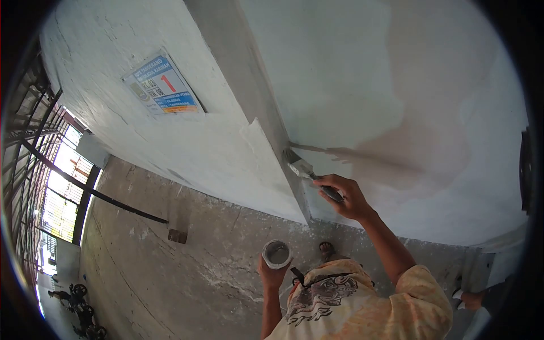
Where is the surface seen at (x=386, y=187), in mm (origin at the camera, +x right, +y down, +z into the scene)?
(428, 60, 520)

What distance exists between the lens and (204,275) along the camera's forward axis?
5.286 ft

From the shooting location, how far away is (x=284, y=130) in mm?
481

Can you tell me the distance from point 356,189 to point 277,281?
1.252 ft

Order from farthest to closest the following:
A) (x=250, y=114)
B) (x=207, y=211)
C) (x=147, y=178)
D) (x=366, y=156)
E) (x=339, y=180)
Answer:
(x=147, y=178)
(x=207, y=211)
(x=366, y=156)
(x=339, y=180)
(x=250, y=114)

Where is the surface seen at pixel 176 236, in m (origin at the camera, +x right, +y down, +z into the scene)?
(-1.050, 0.747, 1.706)

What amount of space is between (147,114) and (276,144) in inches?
16.13

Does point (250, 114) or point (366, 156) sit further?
point (366, 156)

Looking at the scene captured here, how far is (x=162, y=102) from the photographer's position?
13.52 inches

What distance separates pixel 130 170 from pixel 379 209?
13.663ft

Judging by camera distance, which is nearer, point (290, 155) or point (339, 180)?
point (339, 180)

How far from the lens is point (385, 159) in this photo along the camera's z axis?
1.377ft

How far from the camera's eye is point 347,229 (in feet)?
4.574

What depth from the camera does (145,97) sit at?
33.9 centimetres

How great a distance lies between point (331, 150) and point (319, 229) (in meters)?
1.182

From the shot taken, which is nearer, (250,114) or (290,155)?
(250,114)

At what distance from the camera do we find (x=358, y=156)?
0.452 m

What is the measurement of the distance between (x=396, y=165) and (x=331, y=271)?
0.407 m

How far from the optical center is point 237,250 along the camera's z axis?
1.658m

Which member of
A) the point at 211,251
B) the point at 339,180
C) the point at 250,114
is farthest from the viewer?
the point at 211,251

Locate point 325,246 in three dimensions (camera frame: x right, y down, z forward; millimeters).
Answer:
(508, 661, 1383)

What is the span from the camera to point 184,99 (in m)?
0.310

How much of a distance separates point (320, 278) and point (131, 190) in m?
3.607
